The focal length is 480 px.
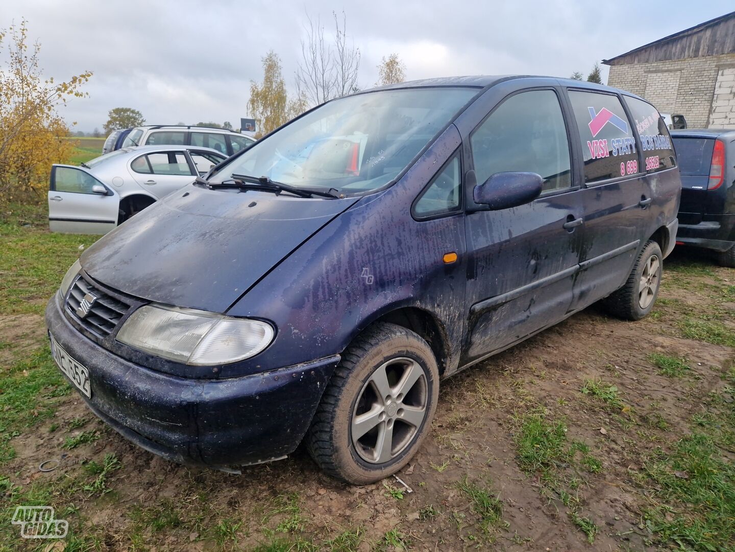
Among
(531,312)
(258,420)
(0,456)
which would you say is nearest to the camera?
(258,420)

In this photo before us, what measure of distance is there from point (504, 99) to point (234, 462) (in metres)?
2.20

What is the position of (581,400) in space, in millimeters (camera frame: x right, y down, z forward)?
(1251, 731, 2830)

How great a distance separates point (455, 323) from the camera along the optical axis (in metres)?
2.32

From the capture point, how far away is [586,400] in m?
2.83

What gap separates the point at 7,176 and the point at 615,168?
419 inches

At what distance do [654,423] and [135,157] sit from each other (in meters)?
7.11

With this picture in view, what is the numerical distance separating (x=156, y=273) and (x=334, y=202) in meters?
0.78

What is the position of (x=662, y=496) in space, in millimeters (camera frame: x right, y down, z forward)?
(1270, 947, 2082)

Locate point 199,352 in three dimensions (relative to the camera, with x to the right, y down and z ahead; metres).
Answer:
(-0.58, 0.27, 1.67)

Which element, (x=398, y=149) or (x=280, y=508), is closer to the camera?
(x=280, y=508)

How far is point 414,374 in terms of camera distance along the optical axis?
85.4 inches

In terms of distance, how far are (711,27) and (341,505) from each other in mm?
23936

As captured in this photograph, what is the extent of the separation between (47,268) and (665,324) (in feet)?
19.8

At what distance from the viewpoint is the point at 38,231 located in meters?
7.63

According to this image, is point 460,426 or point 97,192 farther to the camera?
point 97,192

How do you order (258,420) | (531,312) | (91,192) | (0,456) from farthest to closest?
(91,192), (531,312), (0,456), (258,420)

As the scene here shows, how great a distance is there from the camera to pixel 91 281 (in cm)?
212

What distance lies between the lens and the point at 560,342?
11.9 ft

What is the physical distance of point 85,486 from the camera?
80.6 inches

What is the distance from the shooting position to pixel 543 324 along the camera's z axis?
117 inches

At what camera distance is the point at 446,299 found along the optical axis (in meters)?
2.24
